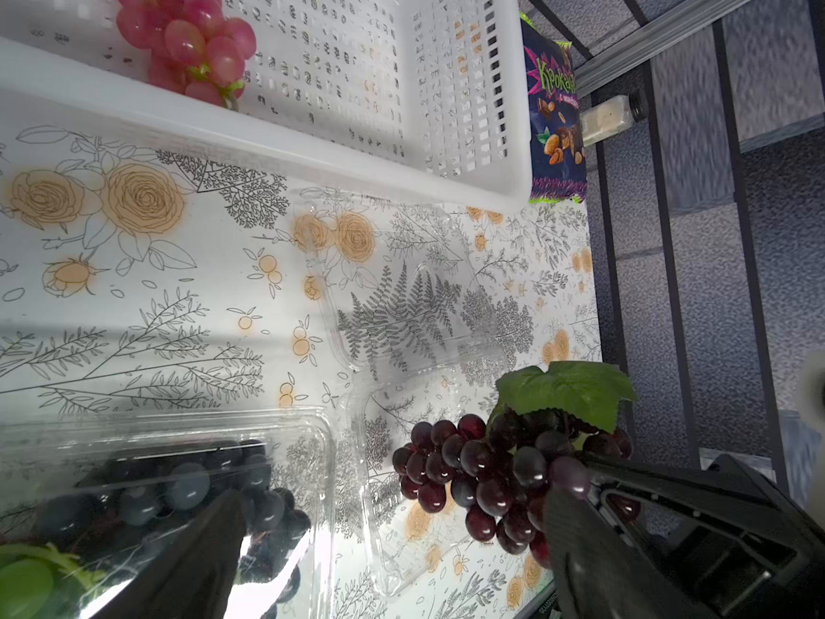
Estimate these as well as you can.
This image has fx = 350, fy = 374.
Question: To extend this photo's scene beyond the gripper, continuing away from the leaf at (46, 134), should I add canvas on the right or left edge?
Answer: right

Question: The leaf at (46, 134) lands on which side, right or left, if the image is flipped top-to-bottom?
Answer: left

